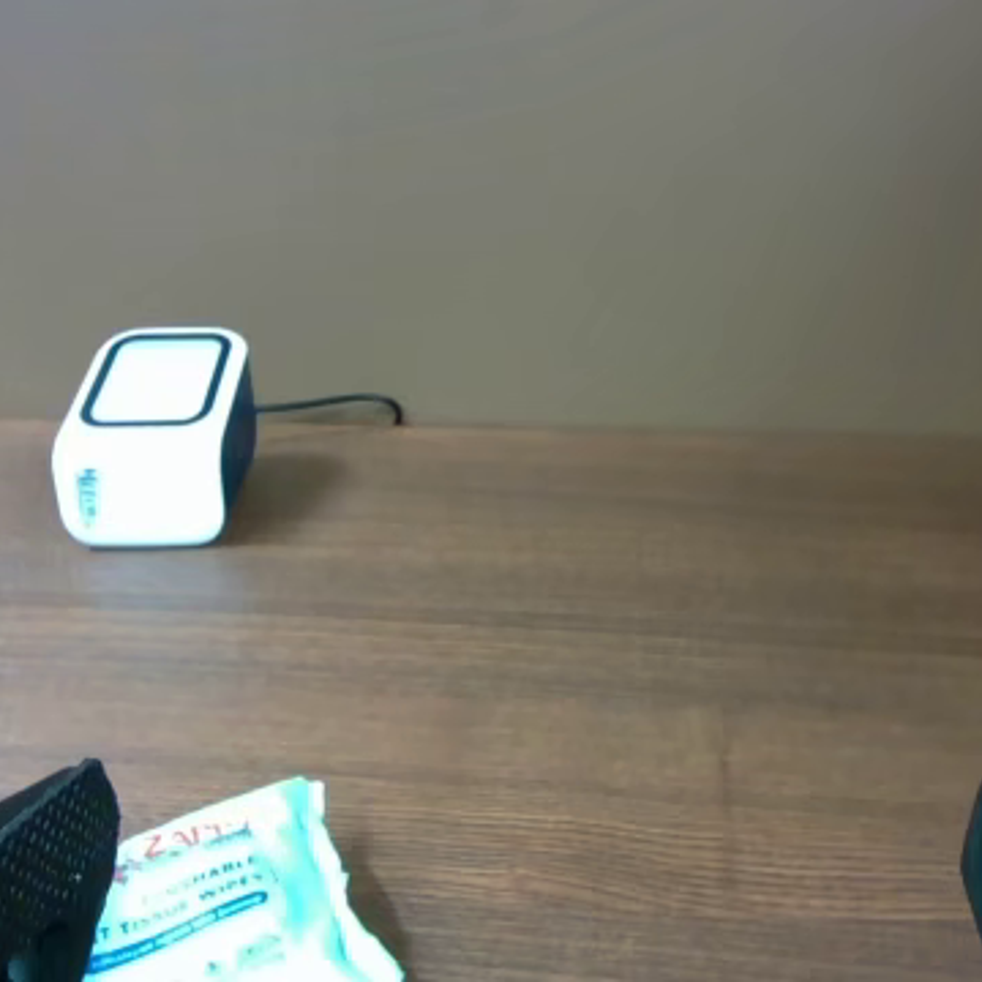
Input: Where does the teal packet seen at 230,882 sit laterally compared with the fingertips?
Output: left 90mm
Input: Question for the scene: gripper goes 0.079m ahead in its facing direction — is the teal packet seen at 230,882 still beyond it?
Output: yes
